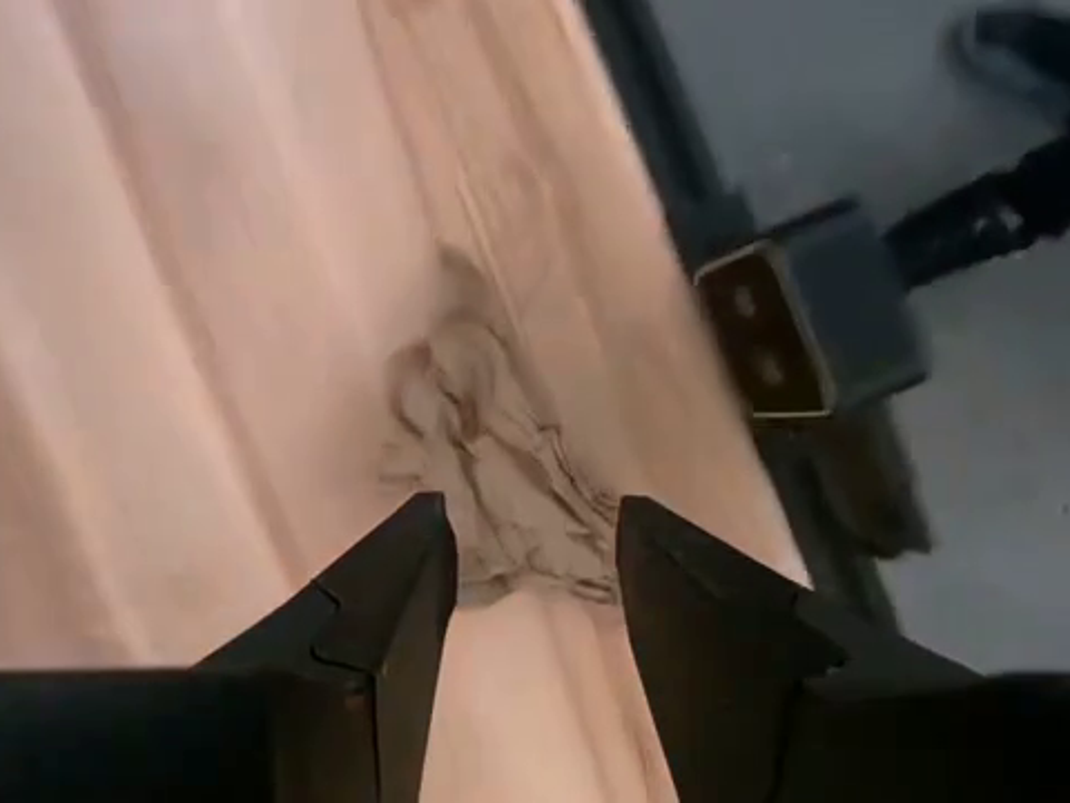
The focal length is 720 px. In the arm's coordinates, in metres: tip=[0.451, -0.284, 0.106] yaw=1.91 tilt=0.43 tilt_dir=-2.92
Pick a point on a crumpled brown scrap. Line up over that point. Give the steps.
Crumpled brown scrap: pixel (502, 465)
Spot straight below the gripper: (493, 501)
Error right in the picture ≈ 0.002 m
Error up in the picture ≈ 0.011 m
Picture right, in the arm's axes = (cos(yaw), sin(yaw)) = (cos(1.91), sin(1.91)) = (-0.333, 0.943)
Picture up, in the arm's axes = (-sin(yaw), cos(yaw)) = (-0.943, -0.333)
Move = error right × picture right + error up × picture up = 0.002 × (-0.333, 0.943) + 0.011 × (-0.943, -0.333) = (-0.011, -0.002) m
New position = tip + move = (0.451, -0.284) + (-0.011, -0.002) = (0.440, -0.286) m
Distance to move = √((-0.011)² + (-0.002)²) = 0.011 m
Lined up to begin with (within 0.02 m)? 0.011 < 0.02, so yes
